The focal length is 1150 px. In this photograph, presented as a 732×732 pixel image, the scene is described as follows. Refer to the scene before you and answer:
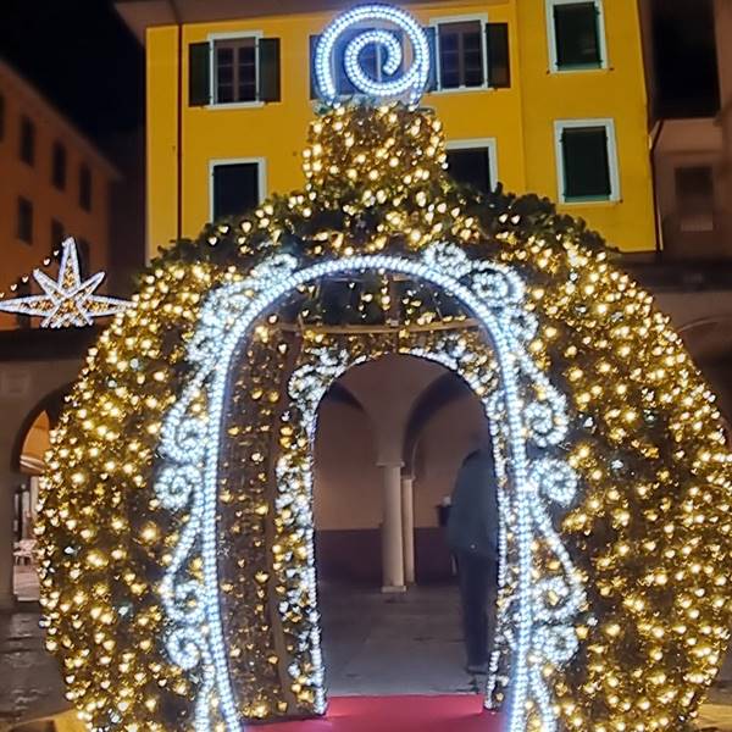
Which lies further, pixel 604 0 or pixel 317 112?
pixel 604 0

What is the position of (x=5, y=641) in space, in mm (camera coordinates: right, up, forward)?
(-3610, -2755, 11492)

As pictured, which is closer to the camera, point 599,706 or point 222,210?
point 599,706

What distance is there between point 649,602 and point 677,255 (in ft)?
43.9

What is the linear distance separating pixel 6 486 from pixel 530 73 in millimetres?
10526

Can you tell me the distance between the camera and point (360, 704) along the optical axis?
6.59 m

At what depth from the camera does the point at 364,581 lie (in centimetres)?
1831

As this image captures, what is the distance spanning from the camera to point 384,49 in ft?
18.8

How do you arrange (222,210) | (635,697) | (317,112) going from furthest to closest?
(222,210) → (317,112) → (635,697)

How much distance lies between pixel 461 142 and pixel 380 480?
5.62 metres

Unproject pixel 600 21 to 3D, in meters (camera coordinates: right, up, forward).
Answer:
(3.91, 5.74, 19.11)

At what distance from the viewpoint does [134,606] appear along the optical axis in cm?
444

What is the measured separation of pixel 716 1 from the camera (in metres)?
16.7

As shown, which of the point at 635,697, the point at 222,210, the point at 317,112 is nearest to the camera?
the point at 635,697

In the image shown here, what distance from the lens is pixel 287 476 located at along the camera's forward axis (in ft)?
21.6

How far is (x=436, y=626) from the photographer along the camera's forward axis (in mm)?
11773

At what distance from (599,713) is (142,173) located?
29554 millimetres

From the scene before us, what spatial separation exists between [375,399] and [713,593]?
1093 centimetres

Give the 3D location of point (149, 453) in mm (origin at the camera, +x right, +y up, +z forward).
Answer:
(-861, -347, 4562)

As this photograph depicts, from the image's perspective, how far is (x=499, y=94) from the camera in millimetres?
18750

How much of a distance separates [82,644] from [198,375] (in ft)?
3.77

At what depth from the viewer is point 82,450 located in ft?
15.2

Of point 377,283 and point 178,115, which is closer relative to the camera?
point 377,283
